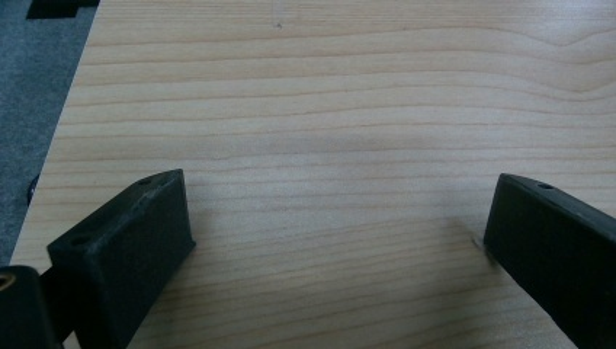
(1) Which is more close to camera, the point at <153, 44> or the point at <382, 269>?
Solution: point at <382, 269>
(2) Which is more close to camera, the point at <565, 16> or the point at <265, 265>?
Solution: point at <265, 265>
(3) Which is more close to camera, the point at <432, 16> or the point at <198, 208>?
Solution: point at <198, 208>
(4) Work out how far the point at <127, 166> is from the camera's viewpoint. [centimeters] No need to be exact. Leave out the unit.
Solution: 11
